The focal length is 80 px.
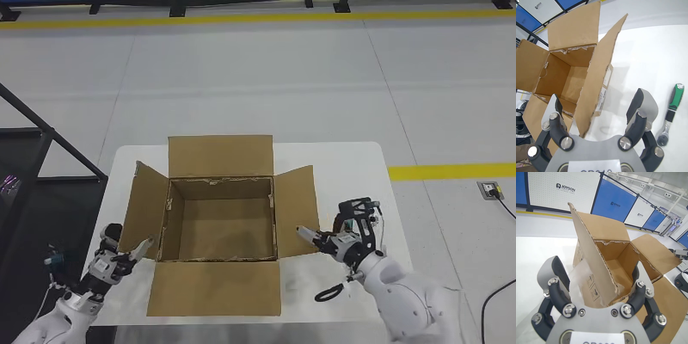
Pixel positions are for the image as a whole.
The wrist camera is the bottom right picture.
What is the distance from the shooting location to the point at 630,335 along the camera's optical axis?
0.178 feet

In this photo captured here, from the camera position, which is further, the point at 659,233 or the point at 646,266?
the point at 659,233

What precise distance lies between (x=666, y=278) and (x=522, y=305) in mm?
517

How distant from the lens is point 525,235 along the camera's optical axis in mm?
1133

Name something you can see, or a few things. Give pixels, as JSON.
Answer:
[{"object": "clear plastic bag", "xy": [580, 273]}]

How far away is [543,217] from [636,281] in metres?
2.227

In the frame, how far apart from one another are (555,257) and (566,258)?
1.037ft

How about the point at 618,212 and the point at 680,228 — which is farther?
the point at 680,228

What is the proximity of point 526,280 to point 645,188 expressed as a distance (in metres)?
6.665

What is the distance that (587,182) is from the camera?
1.680 metres

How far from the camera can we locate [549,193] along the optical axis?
1542mm

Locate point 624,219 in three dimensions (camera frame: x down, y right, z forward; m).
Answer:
(-1.462, 0.836, 2.927)

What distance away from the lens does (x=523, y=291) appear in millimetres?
235

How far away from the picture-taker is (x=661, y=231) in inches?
179.71

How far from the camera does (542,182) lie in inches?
53.16

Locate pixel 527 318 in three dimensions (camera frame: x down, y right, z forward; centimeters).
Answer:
(17.7, -21.9, 19.7)

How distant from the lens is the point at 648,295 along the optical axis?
0.080 meters
